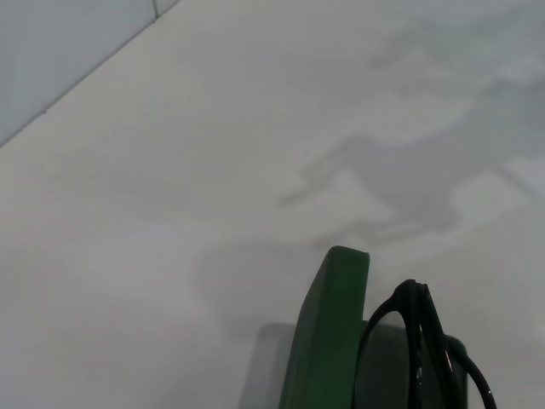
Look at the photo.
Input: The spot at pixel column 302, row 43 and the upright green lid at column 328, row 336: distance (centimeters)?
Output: It's about 31.6 centimeters.
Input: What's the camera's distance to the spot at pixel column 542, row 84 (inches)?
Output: Roughly 15.9 inches.
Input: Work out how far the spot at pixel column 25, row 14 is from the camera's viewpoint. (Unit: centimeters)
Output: Somewhere near 33.0 centimeters.
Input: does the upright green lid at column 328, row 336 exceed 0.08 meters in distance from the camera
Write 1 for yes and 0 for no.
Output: 1
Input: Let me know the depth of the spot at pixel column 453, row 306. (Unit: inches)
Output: That's 11.1 inches.
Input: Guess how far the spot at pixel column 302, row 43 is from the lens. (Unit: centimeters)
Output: Depth: 43.7 centimeters.
